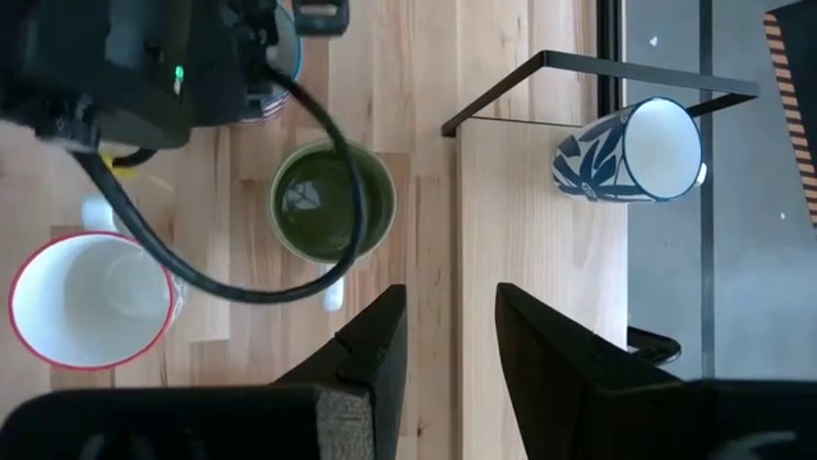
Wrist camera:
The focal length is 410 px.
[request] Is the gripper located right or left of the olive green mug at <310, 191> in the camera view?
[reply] right
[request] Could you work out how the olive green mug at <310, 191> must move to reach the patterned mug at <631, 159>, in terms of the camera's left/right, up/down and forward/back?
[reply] 0.264 m to the right, then 0.018 m up, then 0.069 m back
